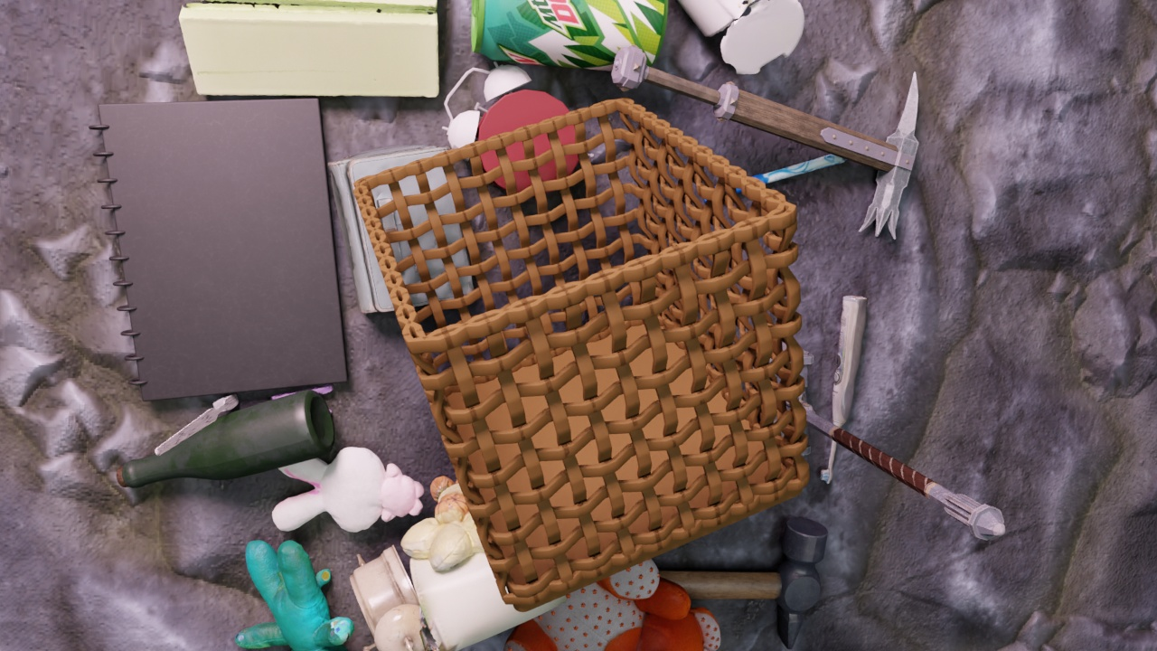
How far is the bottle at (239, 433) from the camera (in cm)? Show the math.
Opposite edges: (118, 469), (334, 423)
Actual size across the view: about 17.9 cm
Size in pixels = sqrt((334 - 118)^2 + (469 - 423)^2) = 221 px
Focal length: about 830 px
Distance from the camera = focal length * actual size / size in pixels = 830 * 17.9 / 221 = 67.2 cm
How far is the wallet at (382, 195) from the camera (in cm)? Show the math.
Opposite edges: (358, 156), (392, 311)
Actual size across the view: about 13.0 cm
Size in pixels = sqrt((392 - 358)^2 + (311 - 156)^2) = 159 px
Distance from the camera = focal length * actual size / size in pixels = 830 * 13.0 / 159 = 67.9 cm
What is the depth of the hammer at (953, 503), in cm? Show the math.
Opposite edges: (807, 419), (1004, 534)
Actual size across the view: about 17.5 cm
Size in pixels = sqrt((1004 - 807)^2 + (534 - 419)^2) = 228 px
Distance from the camera = focal length * actual size / size in pixels = 830 * 17.5 / 228 = 63.7 cm
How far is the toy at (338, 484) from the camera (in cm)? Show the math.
Opposite edges: (275, 505), (422, 507)
Actual size across the view: about 12.6 cm
Size in pixels = sqrt((422 - 275)^2 + (507 - 505)^2) = 147 px
Distance from the camera = focal length * actual size / size in pixels = 830 * 12.6 / 147 = 71.1 cm
